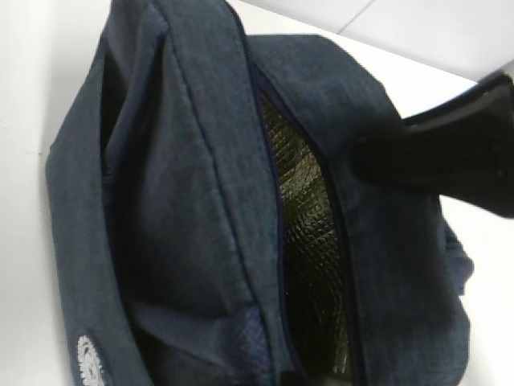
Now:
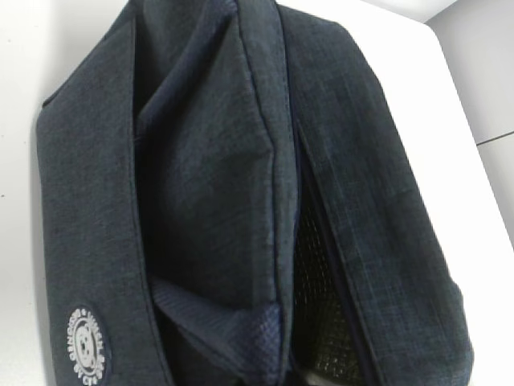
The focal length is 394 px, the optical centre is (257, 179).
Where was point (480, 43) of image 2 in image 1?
out of view
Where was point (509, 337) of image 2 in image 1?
out of view
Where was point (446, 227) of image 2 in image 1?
[498, 261]
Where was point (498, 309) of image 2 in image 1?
out of view
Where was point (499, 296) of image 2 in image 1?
out of view
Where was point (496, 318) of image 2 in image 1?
out of view
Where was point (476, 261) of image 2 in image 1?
out of view
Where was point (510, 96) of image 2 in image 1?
out of view
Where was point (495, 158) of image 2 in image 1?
out of view
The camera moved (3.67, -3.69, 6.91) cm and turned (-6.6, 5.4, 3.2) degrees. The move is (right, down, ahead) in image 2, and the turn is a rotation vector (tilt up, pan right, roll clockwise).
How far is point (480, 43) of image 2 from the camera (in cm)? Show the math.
Same point in image 1: out of view, so can't triangulate
Estimated depth: about 71.0 cm
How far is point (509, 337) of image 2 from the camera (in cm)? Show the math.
Same point in image 1: out of view, so can't triangulate
Estimated depth: about 61.3 cm
